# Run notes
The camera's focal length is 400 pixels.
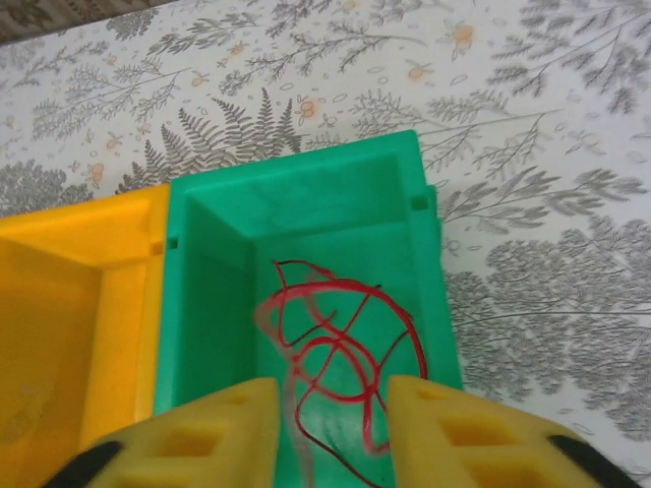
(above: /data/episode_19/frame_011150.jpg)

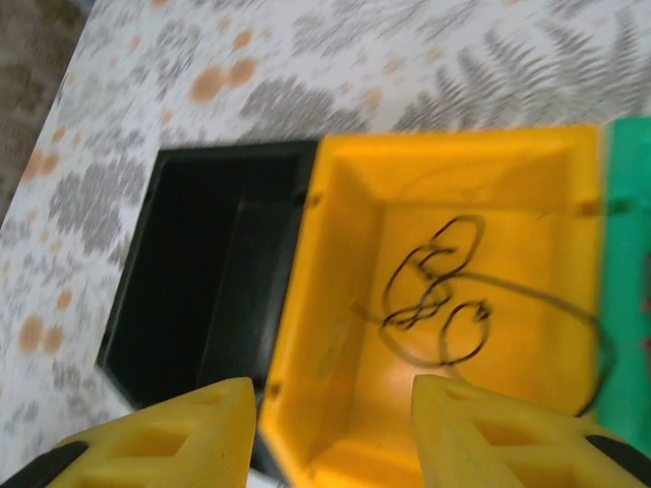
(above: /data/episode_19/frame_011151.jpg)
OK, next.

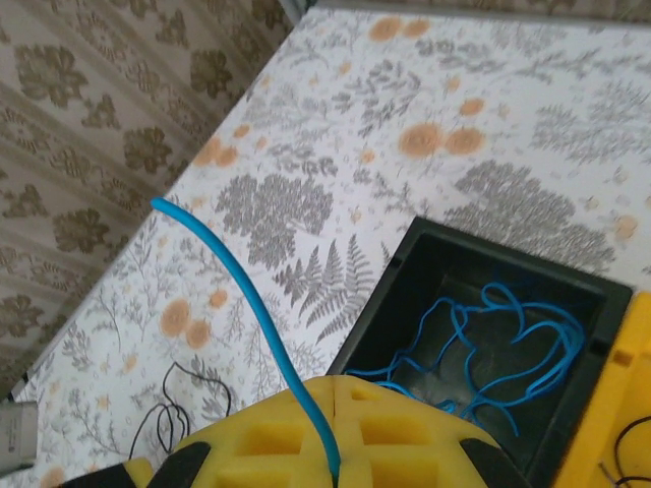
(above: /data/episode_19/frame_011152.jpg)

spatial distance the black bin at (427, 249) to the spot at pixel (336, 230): 131 mm.
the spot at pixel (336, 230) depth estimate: 374 mm.
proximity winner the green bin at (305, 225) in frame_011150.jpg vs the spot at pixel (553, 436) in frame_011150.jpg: The spot at pixel (553, 436) in frame_011150.jpg.
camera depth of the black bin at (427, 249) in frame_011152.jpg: 257 mm.
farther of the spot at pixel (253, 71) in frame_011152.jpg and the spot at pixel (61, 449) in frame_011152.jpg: The spot at pixel (253, 71) in frame_011152.jpg.
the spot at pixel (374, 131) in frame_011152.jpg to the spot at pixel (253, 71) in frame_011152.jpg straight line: 303 mm.
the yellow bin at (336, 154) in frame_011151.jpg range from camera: 195 mm.
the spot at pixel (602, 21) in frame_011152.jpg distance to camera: 357 mm.
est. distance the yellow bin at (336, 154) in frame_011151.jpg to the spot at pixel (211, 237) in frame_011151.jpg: 135 mm.
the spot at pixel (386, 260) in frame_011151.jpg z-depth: 248 mm.
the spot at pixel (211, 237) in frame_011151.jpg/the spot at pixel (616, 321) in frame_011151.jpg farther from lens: The spot at pixel (211, 237) in frame_011151.jpg.
